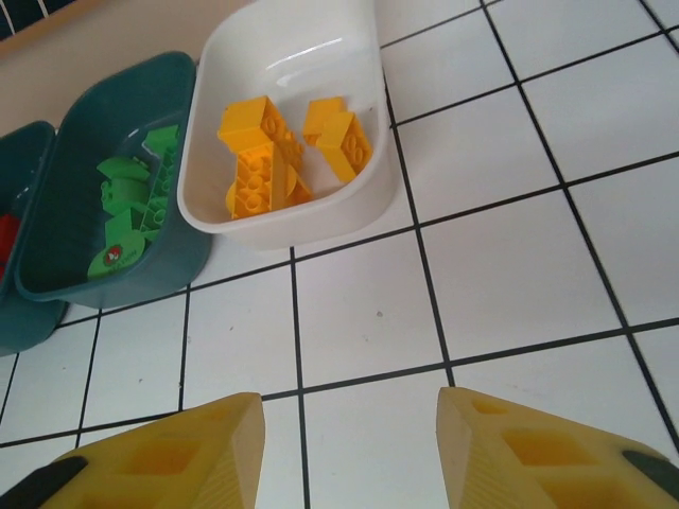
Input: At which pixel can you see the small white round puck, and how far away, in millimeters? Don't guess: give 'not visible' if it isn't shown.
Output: not visible
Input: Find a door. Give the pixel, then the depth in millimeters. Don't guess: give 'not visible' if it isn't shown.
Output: not visible
Input: Locate the white tub with one point. Don't guess: give 'not visible' if it isn't shown.
Output: [361, 64]
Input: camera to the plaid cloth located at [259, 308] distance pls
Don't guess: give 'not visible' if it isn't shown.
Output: not visible
